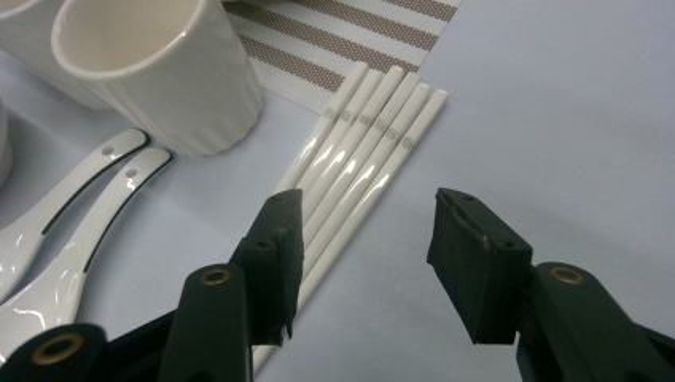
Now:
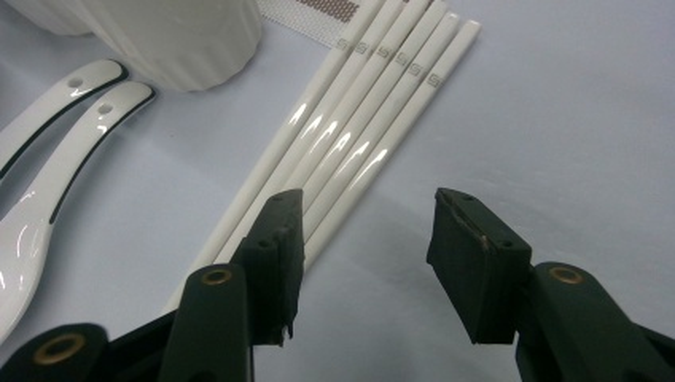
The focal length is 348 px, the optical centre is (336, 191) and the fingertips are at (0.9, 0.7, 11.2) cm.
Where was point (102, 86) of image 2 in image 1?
[130, 152]
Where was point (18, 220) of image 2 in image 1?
[58, 268]
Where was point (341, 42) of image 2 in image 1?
[328, 111]
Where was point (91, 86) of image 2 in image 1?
[121, 153]
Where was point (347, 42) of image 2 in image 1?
[334, 111]
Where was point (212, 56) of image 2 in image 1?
[218, 127]
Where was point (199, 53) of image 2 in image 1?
[207, 125]
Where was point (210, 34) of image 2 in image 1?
[217, 108]
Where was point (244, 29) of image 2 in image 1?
[245, 103]
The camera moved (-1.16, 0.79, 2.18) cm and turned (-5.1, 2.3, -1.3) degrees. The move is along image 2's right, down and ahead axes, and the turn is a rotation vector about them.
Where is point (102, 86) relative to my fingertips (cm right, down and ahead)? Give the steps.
Same point in image 1: (130, 152)
Lens distortion: small
Without the rotation = (130, 152) rotated by (5.1, -2.3, 1.3) degrees = (109, 114)
Parallax in y = 114 - 86 = 28 px
Pixels from centre = 114 - 191 = -77 px
Depth = (focal length · move down - pixels from centre · move ahead) / parallax = (348 · 0.79 - (-77) · 2.18) / 28 = (274.92 - (-167.86)) / 28 = 442.78 / 28 = 15.8 cm
Right of the camera ≈ -10.8 cm
Down from the camera ≈ -4.8 cm
From the fingertips = (right, down, depth) - fingertips = (-10.8, -4.8, 15.8) - (0.9, 0.7, 11.2) = (-11.7, -5.5, 4.6) cm
Between the fingers? no
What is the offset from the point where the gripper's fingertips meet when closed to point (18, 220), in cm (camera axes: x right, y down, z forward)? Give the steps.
Same point in image 1: (58, 268)
Lens distortion: small
Without the rotation = (58, 268) rotated by (5.1, -2.3, 1.3) degrees = (37, 232)
Parallax in x = 37 - 18 = 19 px
Pixels from centre = 37 - 336 = -299 px
Depth = (focal length · move right - pixels from centre · move ahead) / parallax = (348 · (-1.16) - (-299) · 2.18) / 19 = (-403.68 - (-651.82)) / 19 = 248.14 / 19 = 13.1 cm
Right of the camera = (x - centre x) · depth / focal length = (18 - 336) · 13.1 / 348 = -12.0 cm
Down from the camera = (y - centre y) · depth / focal length = (220 - 191) · 13.1 / 348 = 1.1 cm
From the fingertips = (right, down, depth) - fingertips = (-12.0, 1.1, 13.1) - (0.9, 0.7, 11.2) = (-12.9, 0.4, 1.9) cm
Between the fingers? no
